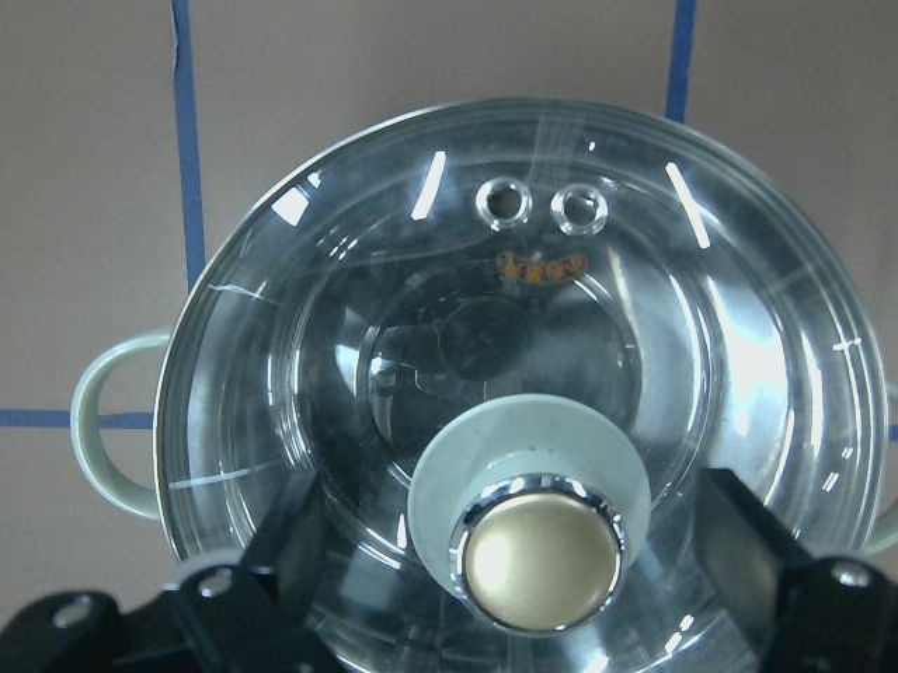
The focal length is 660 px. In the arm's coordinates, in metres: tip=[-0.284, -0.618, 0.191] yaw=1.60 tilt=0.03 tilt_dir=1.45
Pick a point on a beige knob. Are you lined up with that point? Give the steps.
Beige knob: at (543, 560)
Where the gripper would land: (507, 493)
Error right in the image ≈ 0.008 m
Error up in the image ≈ -0.013 m
Image right, in the arm's axes = (cos(yaw), sin(yaw)) = (cos(1.60), sin(1.60)) = (-0.029, 1.000)
Image up, in the arm's axes = (-sin(yaw), cos(yaw)) = (-1.000, -0.029)
Move = error right × image right + error up × image up = 0.008 × (-0.029, 1.000) + (-0.013) × (-1.000, -0.029) = (0.013, 0.008) m
Target = tip + move = (-0.284, -0.618) + (0.013, 0.008) = (-0.271, -0.610) m
Length of the move = √(0.013² + 0.008²) = 0.015 m
Lined up (within 0.02 m)? 0.015 < 0.02, so yes
